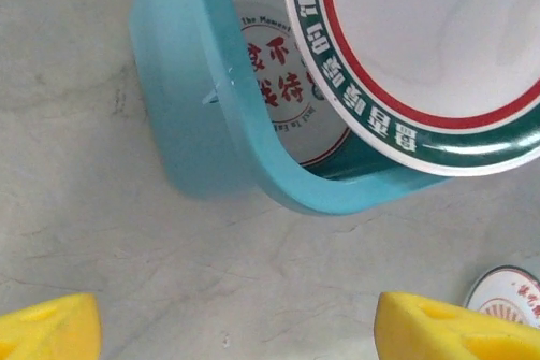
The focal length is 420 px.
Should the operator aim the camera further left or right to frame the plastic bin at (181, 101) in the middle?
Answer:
left
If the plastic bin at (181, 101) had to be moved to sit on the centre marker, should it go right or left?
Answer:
right
